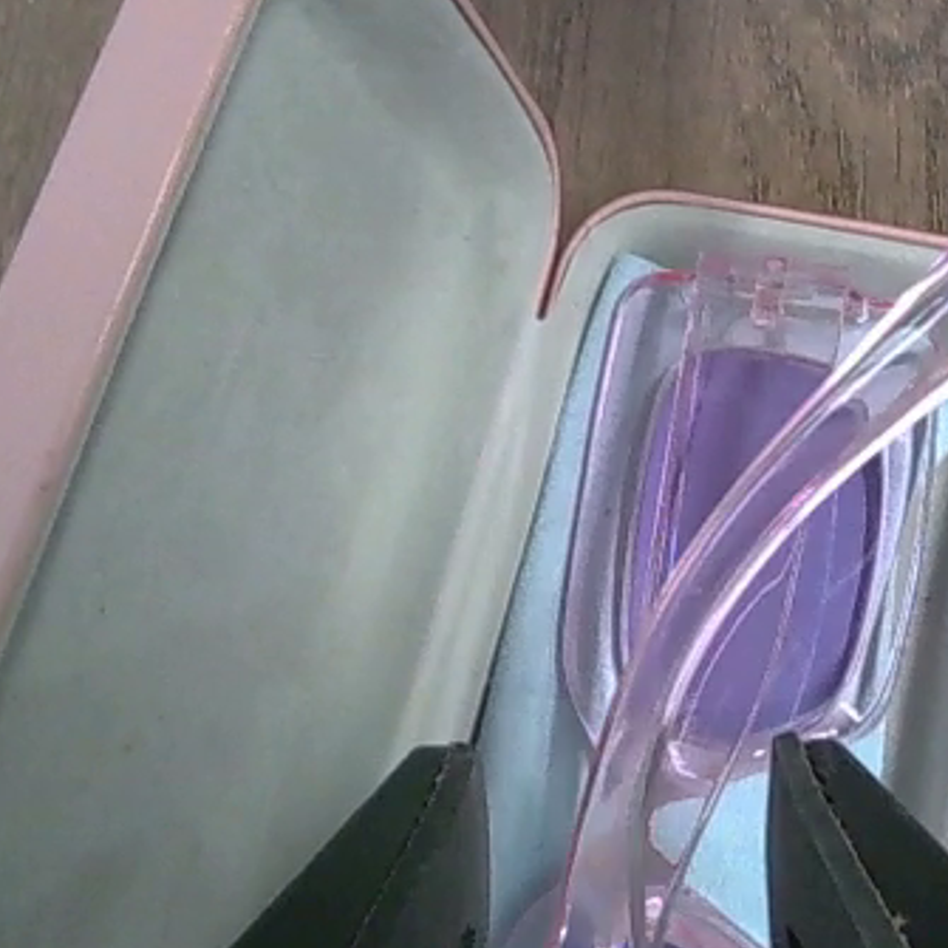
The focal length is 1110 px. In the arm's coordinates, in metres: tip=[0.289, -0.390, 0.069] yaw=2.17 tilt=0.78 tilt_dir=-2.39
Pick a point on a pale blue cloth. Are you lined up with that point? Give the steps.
Pale blue cloth: at (533, 740)
Spot straight below the gripper: (684, 806)
Gap right in the image ≈ -0.021 m
Gap up in the image ≈ 0.008 m
Image right, in the arm's axes = (cos(yaw), sin(yaw)) = (cos(2.17), sin(2.17)) = (-0.564, 0.826)
Image up, in the arm's axes = (-sin(yaw), cos(yaw)) = (-0.826, -0.564)
Move = gap right · image right + gap up · image up = -0.021 · (-0.564, 0.826) + 0.008 · (-0.826, -0.564) = (0.005, -0.022) m
New position = tip + move = (0.289, -0.390) + (0.005, -0.022) = (0.294, -0.412) m
Length of the move = √(0.005² + (-0.022)²) = 0.023 m
Lined up (within 0.02 m)? 0.023 ≥ 0.02, so no
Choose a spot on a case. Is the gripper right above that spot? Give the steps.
Case: at (193, 581)
Spot straight below the gripper: (684, 806)
Gap right in the image ≈ -0.039 m
Gap up in the image ≈ 0.019 m
Image right, in the arm's axes = (cos(yaw), sin(yaw)) = (cos(2.17), sin(2.17)) = (-0.564, 0.826)
Image up, in the arm's axes = (-sin(yaw), cos(yaw)) = (-0.826, -0.564)
Move = gap right · image right + gap up · image up = -0.039 · (-0.564, 0.826) + 0.019 · (-0.826, -0.564) = (0.006, -0.043) m
New position = tip + move = (0.289, -0.390) + (0.006, -0.043) = (0.295, -0.433) m
Length of the move = √(0.006² + (-0.043)²) = 0.043 m
Lined up (within 0.02 m)? 0.043 ≥ 0.02, so no
